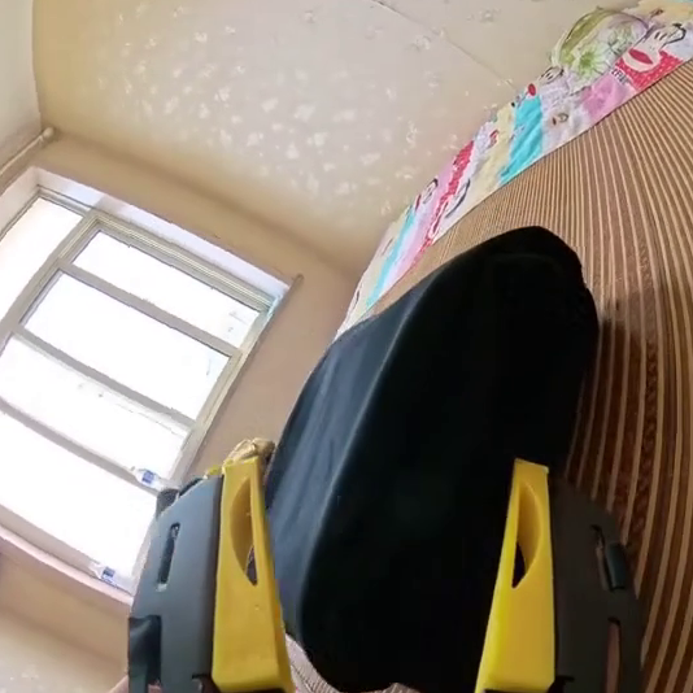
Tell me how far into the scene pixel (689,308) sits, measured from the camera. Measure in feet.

Depth: 0.5 feet.

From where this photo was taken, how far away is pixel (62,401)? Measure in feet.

5.3 feet or so.

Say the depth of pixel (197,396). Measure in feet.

Somewhere near 6.1 feet.

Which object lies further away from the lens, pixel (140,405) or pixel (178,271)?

Pixel (178,271), I'd say.

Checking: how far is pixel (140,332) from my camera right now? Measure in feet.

About 6.3 feet.

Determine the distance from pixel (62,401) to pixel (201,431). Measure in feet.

Around 2.7 feet, point to point.

